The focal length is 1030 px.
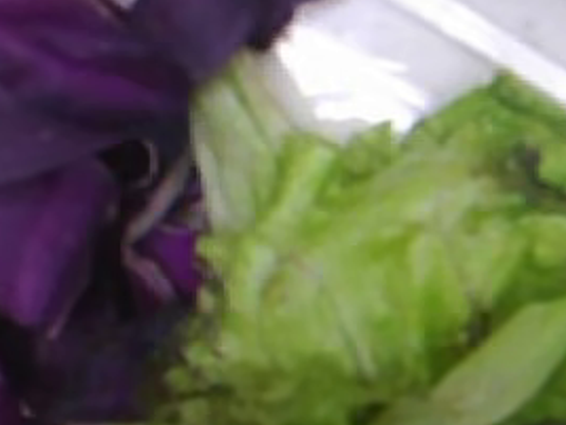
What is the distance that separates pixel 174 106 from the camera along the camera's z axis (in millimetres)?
120

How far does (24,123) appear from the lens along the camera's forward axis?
12.0 cm

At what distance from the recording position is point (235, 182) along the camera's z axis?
122 mm

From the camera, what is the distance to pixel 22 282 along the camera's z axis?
0.124 meters

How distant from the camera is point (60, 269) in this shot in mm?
124

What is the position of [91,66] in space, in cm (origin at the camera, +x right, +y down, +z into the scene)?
(-2.1, -1.6, 11.9)

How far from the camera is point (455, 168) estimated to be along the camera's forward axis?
109 millimetres

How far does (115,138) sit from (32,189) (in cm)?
1.1

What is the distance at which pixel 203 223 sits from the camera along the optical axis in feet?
0.415

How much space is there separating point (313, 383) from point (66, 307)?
34 millimetres

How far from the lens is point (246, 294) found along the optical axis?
0.370ft

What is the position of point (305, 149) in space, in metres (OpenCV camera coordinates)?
(0.003, -0.007, 0.118)

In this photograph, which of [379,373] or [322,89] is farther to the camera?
[322,89]

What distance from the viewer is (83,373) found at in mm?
125

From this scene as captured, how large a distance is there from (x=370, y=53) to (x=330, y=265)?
0.032 m

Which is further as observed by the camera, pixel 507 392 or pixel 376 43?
pixel 376 43

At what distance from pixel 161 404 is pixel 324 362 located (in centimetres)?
2.4

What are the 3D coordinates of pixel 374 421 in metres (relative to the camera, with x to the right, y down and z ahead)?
(0.009, 0.021, 0.104)

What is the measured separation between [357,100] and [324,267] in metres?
0.029
